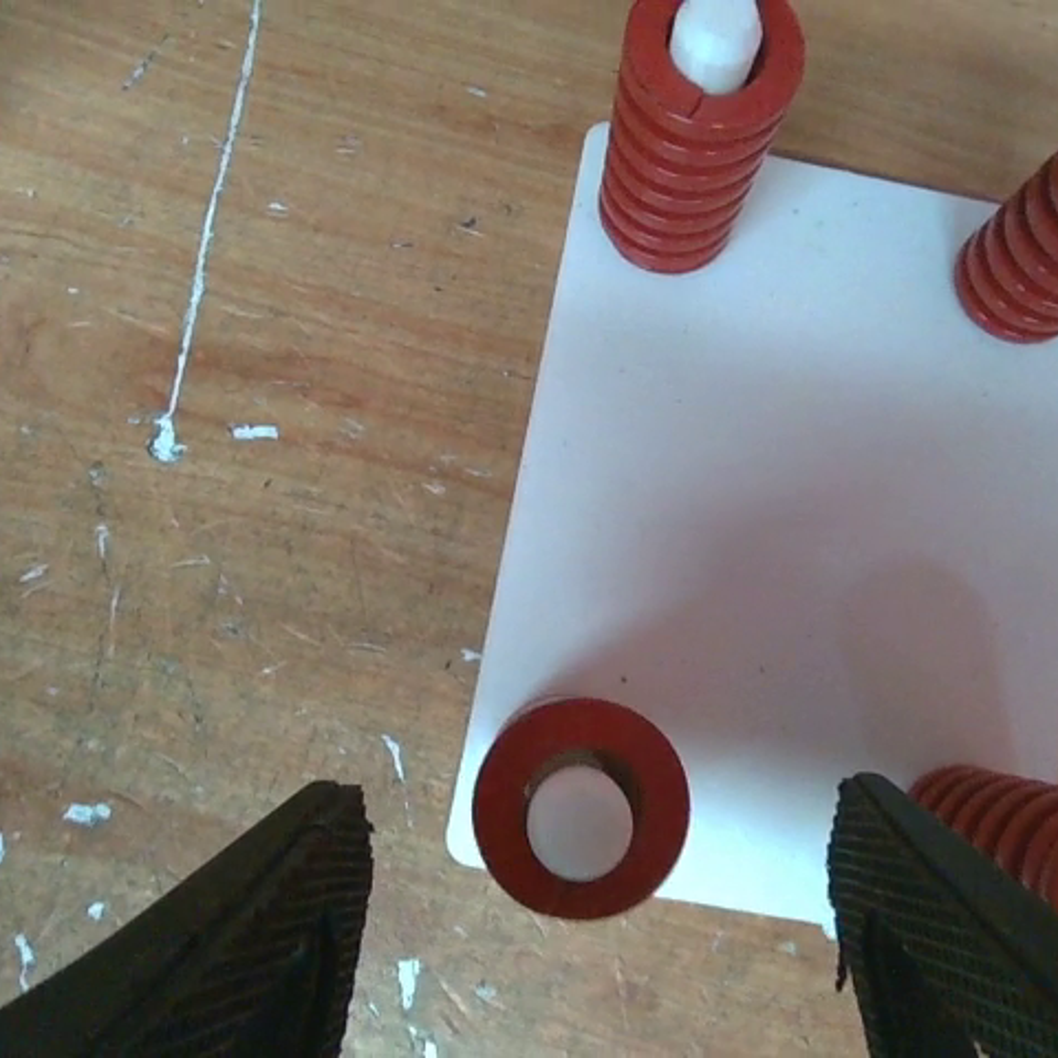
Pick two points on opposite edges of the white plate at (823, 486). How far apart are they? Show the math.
True size ≈ 15.9 cm
Edge pixels: (732, 909), (877, 179)
Apparent size = √((877 - 732)² + (909 - 179)²) = 744 px
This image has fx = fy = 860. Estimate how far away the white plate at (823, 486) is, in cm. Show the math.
Depth = focal length × true size / apparent size = 860 × 15.9 / 744 = 18.4 cm
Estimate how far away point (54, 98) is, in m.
0.197
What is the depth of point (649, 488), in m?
0.177
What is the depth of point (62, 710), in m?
0.175
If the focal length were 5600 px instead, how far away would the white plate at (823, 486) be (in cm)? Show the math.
Depth = focal length × true size / apparent size = 5600 × 15.9 / 744 = 119.7 cm
